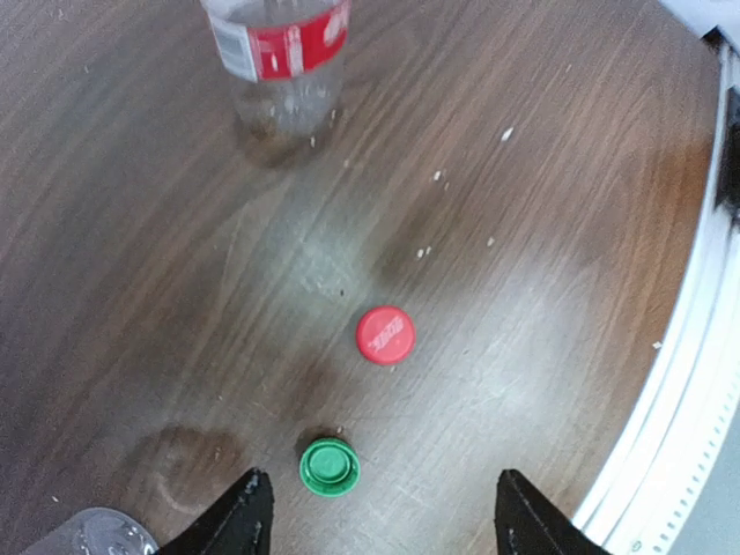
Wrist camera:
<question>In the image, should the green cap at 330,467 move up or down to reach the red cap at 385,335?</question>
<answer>up</answer>
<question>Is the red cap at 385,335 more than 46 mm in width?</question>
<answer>no</answer>
